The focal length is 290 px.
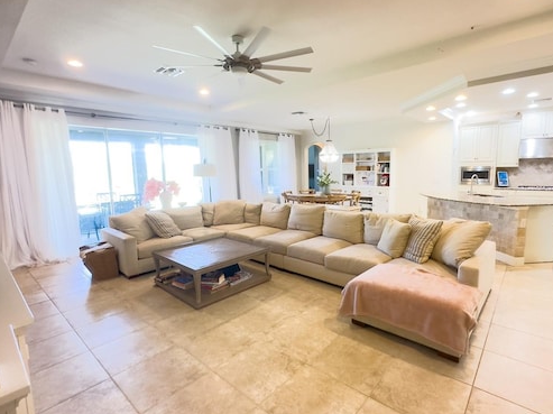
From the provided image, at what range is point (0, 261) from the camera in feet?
6.73

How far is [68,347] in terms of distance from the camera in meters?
2.42

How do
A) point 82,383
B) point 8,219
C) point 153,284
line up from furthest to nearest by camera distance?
1. point 8,219
2. point 153,284
3. point 82,383

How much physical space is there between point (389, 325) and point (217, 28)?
2.98 metres

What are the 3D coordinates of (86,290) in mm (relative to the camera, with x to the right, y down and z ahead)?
(-2214, 970, 3538)

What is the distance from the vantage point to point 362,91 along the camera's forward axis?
4310mm

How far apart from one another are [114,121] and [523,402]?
636 cm

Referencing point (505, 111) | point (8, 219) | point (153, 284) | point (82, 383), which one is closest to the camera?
point (82, 383)

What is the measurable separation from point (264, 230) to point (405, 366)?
285cm

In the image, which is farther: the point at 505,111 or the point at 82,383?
the point at 505,111

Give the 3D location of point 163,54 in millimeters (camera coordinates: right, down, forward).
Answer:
(-1255, -1710, 3268)

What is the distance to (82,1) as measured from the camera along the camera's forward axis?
2.26 m

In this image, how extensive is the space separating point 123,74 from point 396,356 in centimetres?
447

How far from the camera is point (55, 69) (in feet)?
12.1

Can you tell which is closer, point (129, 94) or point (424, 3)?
point (424, 3)

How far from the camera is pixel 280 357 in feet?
7.10

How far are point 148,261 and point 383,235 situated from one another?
300cm

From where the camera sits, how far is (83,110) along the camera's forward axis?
4972mm

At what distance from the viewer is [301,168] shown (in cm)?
916

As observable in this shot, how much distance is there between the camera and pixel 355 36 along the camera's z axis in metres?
2.76

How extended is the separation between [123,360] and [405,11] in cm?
353

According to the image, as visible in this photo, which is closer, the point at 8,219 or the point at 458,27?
the point at 458,27

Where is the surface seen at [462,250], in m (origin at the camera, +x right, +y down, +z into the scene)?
(1.69, 0.39, 2.53)
